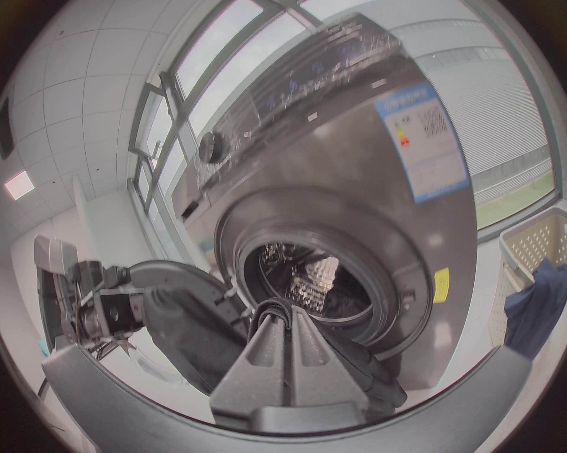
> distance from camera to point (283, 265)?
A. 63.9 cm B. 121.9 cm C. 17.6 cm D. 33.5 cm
A
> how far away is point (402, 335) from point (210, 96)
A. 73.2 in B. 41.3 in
A
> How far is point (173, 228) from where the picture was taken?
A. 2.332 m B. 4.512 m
A
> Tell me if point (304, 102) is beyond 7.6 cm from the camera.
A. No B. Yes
B
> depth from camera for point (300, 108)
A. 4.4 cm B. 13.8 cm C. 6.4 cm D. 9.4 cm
B
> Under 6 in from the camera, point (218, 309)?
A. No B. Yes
A
